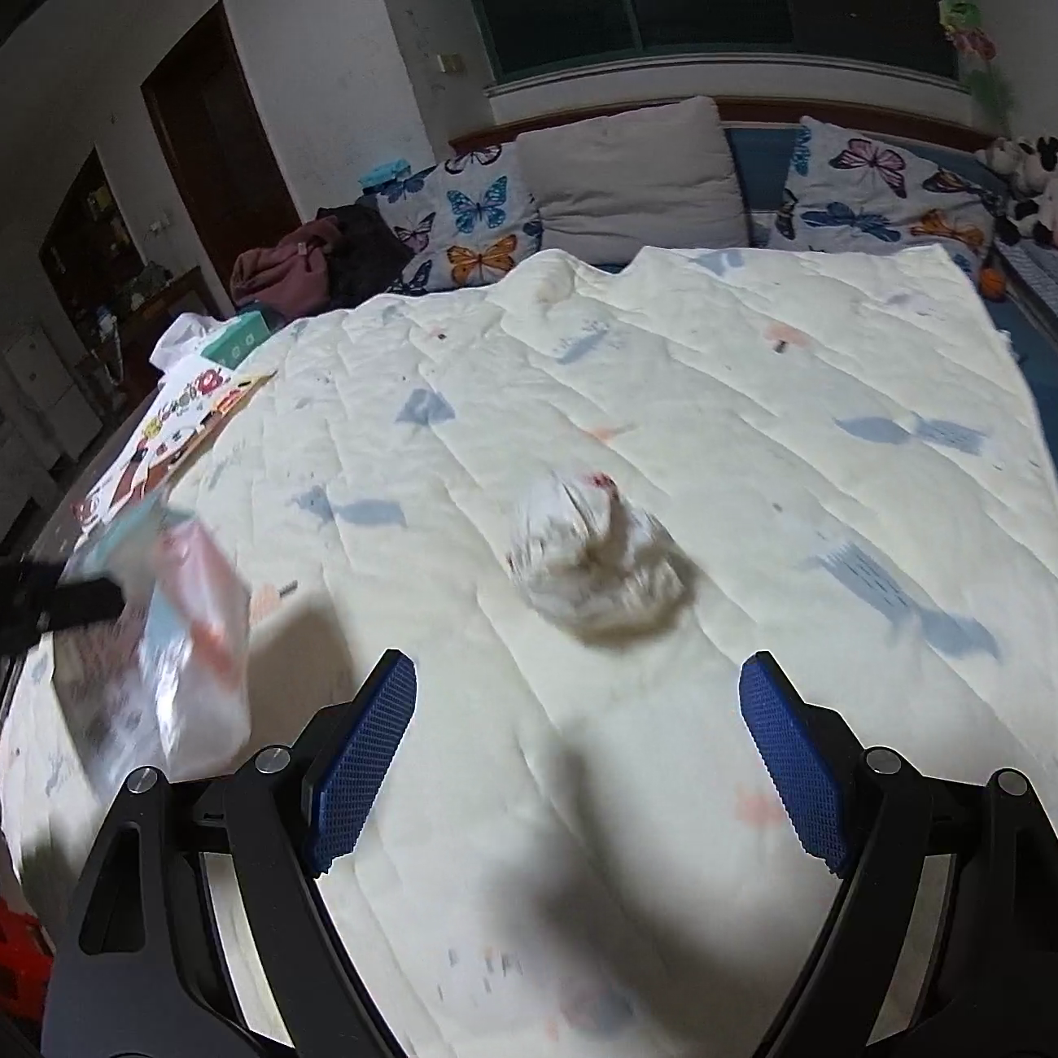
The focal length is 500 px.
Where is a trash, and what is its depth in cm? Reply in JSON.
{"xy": [593, 563], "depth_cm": 15.4}
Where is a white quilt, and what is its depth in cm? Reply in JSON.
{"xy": [579, 865], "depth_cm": 13.1}
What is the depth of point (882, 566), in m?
0.17
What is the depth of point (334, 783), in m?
0.07
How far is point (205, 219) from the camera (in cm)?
173.4
